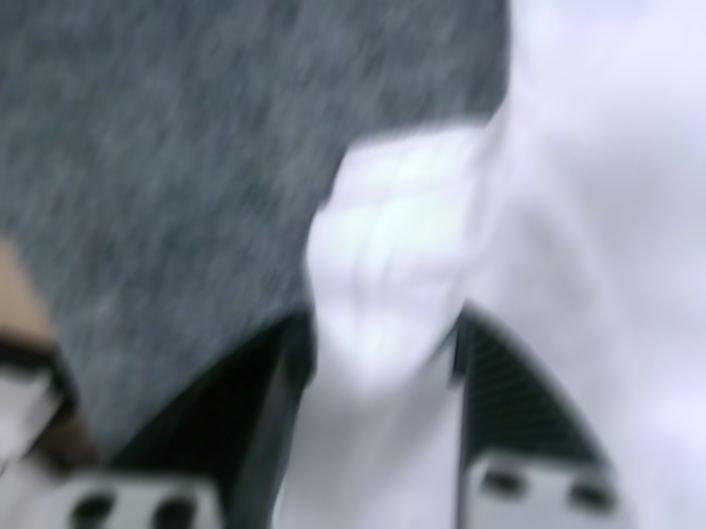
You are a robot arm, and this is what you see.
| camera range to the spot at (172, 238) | 108 mm |
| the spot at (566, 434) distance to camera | 86 mm |
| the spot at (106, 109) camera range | 96 mm |
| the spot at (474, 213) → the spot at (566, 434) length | 47 mm |
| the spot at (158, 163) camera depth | 101 mm |
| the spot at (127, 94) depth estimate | 95 mm |
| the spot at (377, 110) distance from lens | 99 mm |
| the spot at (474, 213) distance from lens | 108 mm |
